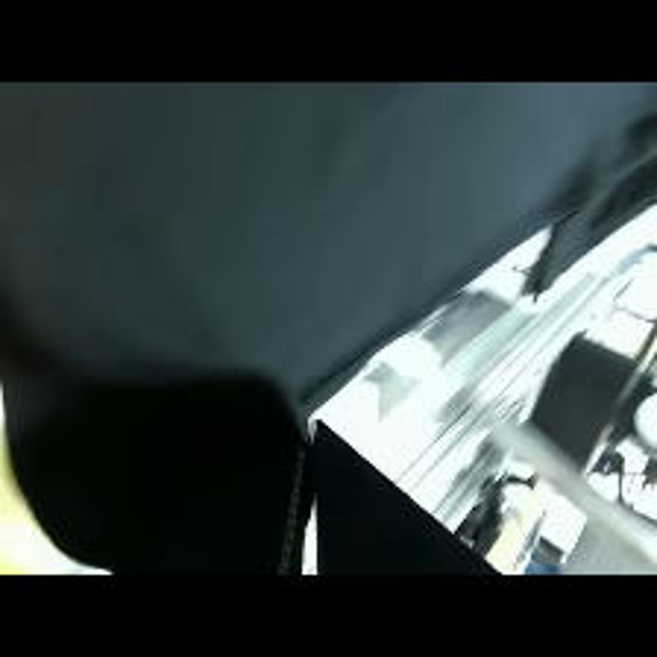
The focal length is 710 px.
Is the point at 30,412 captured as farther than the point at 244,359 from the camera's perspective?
No

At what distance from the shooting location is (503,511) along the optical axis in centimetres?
76.9

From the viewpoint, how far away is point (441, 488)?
1.940 ft

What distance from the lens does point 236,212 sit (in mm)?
187

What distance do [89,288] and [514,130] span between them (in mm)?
233

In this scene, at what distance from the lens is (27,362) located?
0.154 m

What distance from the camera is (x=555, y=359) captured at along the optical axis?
674mm

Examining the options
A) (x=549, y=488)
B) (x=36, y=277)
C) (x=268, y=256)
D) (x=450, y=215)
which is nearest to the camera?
(x=36, y=277)

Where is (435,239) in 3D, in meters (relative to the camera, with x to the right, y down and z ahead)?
(0.057, -0.044, 0.310)

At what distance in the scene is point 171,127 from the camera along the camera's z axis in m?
0.154

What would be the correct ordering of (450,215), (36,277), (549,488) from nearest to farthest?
1. (36,277)
2. (450,215)
3. (549,488)

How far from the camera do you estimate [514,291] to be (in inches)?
19.59

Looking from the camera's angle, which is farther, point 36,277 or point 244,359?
point 244,359

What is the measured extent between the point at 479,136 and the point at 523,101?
37 mm

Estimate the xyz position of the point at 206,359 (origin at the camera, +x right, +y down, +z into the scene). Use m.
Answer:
(-0.029, 0.006, 0.208)

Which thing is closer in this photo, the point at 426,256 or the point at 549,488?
the point at 426,256

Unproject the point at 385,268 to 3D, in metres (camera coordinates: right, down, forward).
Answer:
(0.032, -0.029, 0.282)

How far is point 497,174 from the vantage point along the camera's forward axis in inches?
13.06

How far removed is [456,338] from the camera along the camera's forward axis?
17.33 inches

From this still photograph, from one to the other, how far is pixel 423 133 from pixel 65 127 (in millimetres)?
151

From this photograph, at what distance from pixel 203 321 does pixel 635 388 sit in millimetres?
567

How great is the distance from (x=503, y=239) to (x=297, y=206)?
8.29 inches

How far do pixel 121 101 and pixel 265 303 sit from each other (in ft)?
0.300
